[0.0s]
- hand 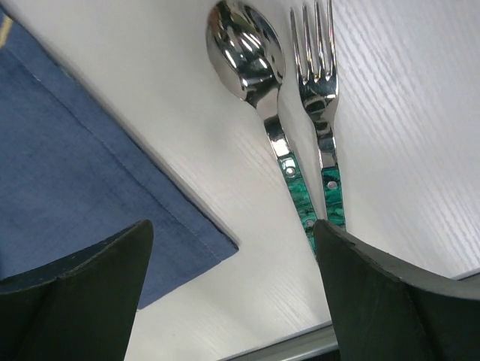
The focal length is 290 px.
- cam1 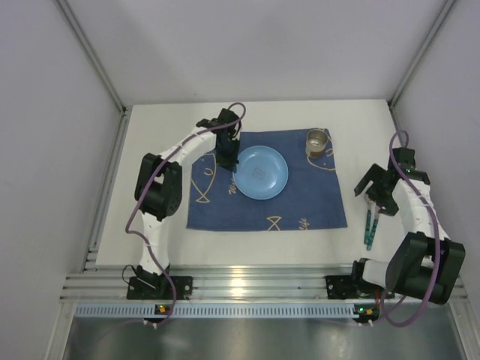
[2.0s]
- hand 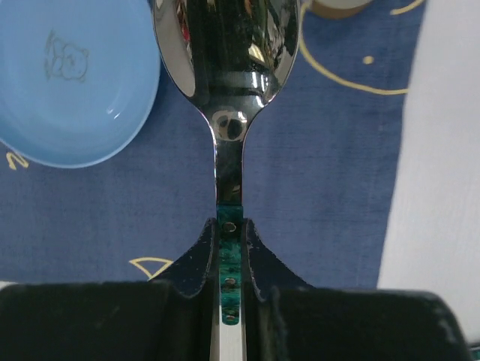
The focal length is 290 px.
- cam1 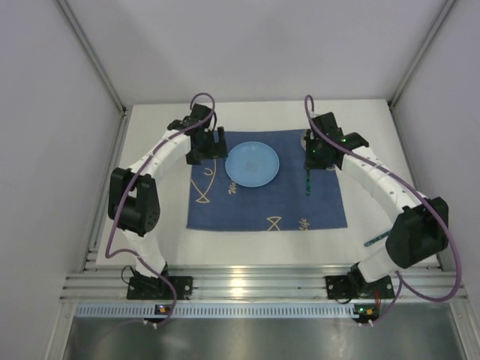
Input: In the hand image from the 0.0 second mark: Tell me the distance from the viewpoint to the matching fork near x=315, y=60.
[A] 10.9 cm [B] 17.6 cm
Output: [B]
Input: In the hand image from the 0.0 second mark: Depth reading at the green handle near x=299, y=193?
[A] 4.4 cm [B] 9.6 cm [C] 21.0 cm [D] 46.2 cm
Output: [C]
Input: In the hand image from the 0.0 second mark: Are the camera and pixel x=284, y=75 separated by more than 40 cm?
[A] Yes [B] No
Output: [B]
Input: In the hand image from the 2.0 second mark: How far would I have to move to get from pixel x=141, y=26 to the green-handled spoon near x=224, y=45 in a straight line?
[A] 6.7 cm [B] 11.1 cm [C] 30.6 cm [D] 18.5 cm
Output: [D]
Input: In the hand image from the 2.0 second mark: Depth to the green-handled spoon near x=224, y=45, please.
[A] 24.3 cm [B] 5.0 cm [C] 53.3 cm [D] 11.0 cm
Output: [D]
